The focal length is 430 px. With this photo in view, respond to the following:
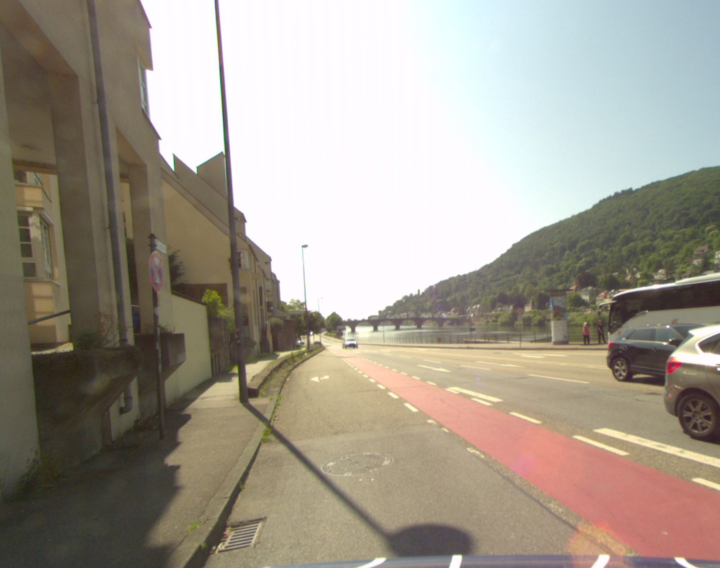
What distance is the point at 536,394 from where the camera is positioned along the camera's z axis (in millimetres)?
9877

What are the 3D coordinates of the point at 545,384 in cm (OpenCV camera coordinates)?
(536, 285, 1145)

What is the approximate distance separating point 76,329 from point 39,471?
287cm

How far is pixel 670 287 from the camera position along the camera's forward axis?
704 inches

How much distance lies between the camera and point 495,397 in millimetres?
9905

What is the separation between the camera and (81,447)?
6.32 m

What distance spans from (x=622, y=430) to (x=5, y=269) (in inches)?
308

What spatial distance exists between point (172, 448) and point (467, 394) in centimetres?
661

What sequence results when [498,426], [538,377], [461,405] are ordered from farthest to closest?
[538,377]
[461,405]
[498,426]

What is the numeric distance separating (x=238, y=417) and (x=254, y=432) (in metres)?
1.94

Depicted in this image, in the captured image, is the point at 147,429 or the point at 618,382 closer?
the point at 147,429

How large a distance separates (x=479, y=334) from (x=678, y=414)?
41.6m

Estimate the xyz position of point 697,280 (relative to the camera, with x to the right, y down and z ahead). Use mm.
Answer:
(14803, -339, 16474)

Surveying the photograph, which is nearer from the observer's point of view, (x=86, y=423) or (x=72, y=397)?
(x=72, y=397)

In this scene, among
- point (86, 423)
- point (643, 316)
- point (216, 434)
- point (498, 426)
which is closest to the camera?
point (86, 423)

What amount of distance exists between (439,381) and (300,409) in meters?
4.94

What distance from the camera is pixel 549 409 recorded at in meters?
7.94

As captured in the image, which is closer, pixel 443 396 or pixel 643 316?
pixel 443 396

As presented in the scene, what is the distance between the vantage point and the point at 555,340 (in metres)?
30.8

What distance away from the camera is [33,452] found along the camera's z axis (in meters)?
5.19

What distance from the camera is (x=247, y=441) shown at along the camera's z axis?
23.9ft

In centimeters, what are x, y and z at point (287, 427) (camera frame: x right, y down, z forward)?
(-128, 274, 850)

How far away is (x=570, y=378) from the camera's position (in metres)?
12.4
